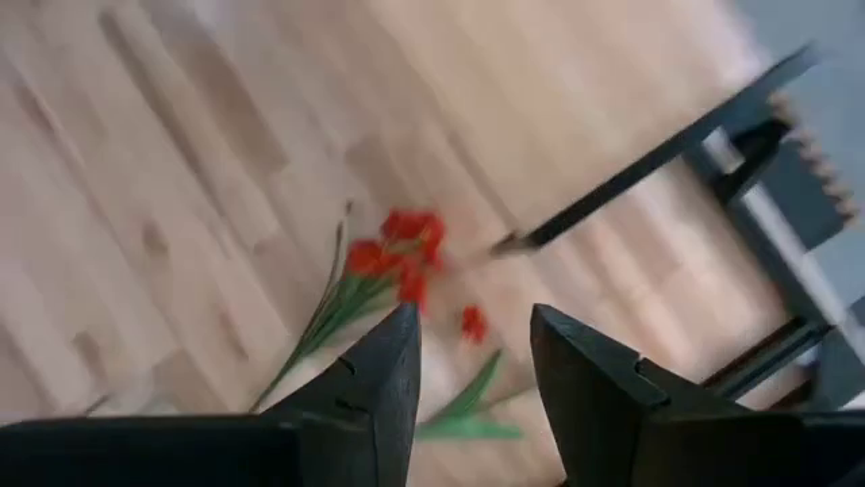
**Is the leaf at column 466, row 426 within a radius of 70cm around the gripper fingertips?**
Yep.

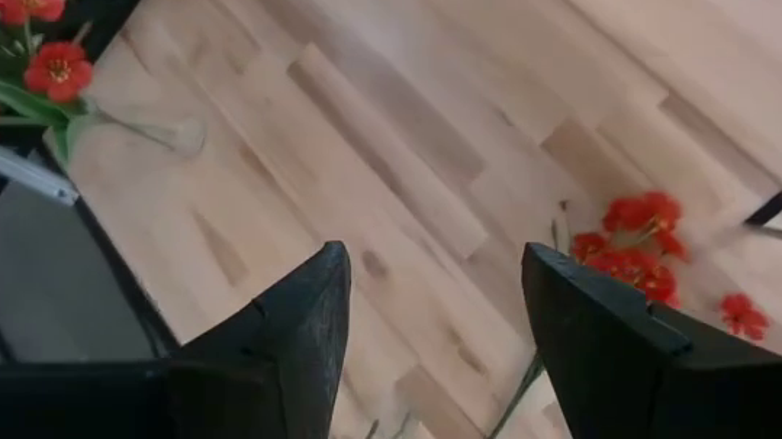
**Is the leaf at column 7, row 93 within a radius of 70cm around the gripper fingertips?**
Yep.

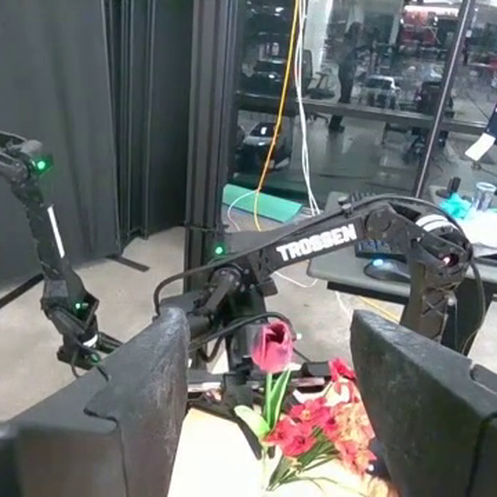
**Is the leaf at column 246, row 413 within a radius of 20cm around the gripper fingertips?**
Nope.

